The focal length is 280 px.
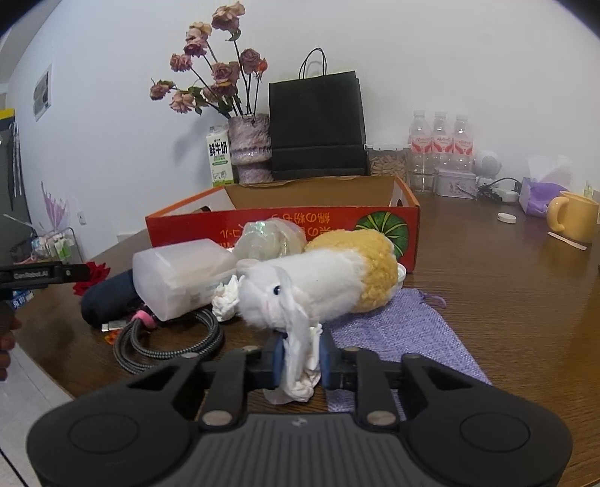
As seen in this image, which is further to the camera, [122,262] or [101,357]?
[122,262]

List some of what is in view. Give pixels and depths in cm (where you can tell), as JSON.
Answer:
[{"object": "yellow mug", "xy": [574, 219]}, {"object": "black paper bag", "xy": [317, 126], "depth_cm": 67.5}, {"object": "crumpled white tissue", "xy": [300, 367]}, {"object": "water bottles", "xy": [441, 146]}, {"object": "orange box", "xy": [325, 218], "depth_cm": 27.8}, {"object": "plush toy", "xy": [319, 289], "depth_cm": 16.3}]

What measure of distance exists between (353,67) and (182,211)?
0.663m

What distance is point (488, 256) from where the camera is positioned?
303 millimetres

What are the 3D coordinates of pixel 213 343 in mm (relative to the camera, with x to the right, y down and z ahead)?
(-64, 54, 194)

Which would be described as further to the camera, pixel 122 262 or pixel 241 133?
pixel 241 133

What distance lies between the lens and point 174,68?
1.976 feet

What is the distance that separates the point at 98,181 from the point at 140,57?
70.2 centimetres

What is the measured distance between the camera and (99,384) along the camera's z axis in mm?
165

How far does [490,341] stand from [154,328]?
288 mm

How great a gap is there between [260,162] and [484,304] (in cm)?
71.9

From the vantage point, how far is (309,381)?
0.443 ft

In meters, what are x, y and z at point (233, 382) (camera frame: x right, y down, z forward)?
(-0.019, 0.031, 0.072)

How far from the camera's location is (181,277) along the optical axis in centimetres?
20.5

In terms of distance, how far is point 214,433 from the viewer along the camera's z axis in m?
0.051

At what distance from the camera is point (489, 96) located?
0.556 metres

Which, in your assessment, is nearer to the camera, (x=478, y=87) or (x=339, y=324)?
(x=339, y=324)

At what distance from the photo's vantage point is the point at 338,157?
27.25 inches
